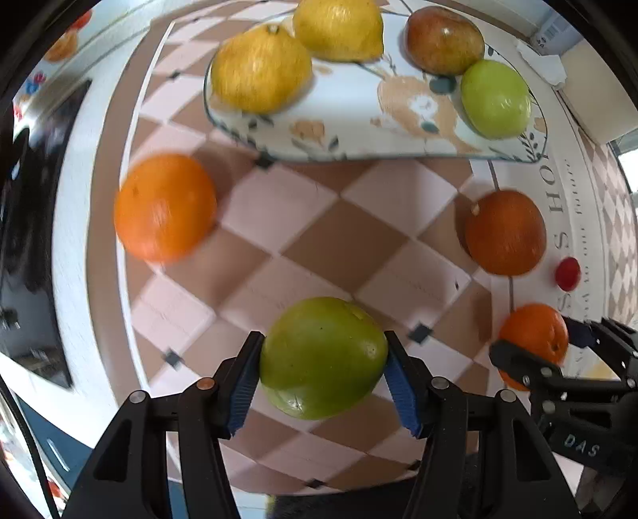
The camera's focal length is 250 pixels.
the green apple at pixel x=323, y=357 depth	8 cm
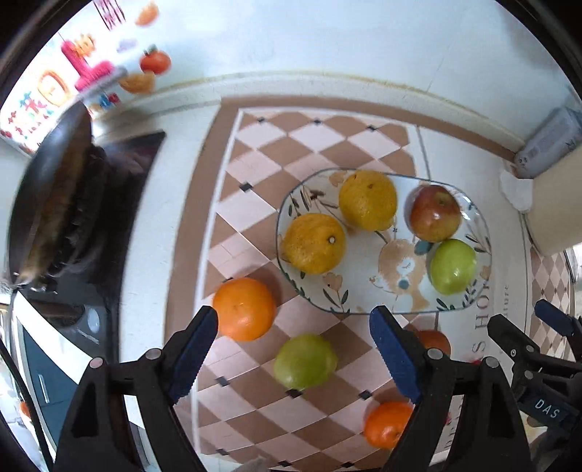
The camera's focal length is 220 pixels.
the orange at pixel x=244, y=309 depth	19 cm
